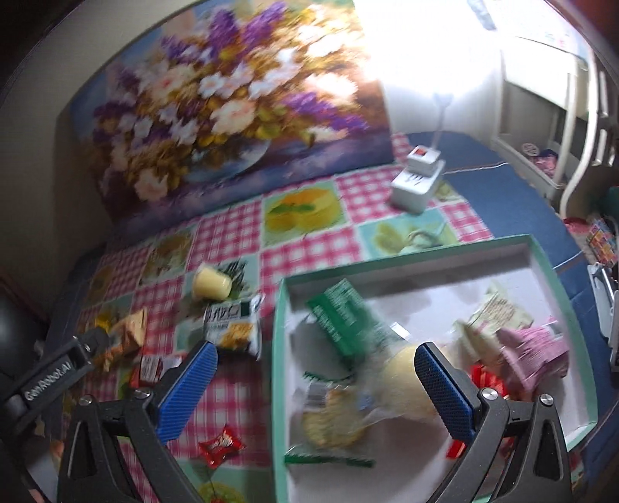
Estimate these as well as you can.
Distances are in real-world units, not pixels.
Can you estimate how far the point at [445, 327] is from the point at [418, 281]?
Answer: Approximately 54 mm.
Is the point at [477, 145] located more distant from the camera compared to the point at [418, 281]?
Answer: Yep.
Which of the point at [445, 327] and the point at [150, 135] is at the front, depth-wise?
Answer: The point at [445, 327] is the nearer one.
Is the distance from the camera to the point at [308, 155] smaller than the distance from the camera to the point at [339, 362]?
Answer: Nope.
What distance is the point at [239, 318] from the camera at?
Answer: I'd estimate 214 mm.
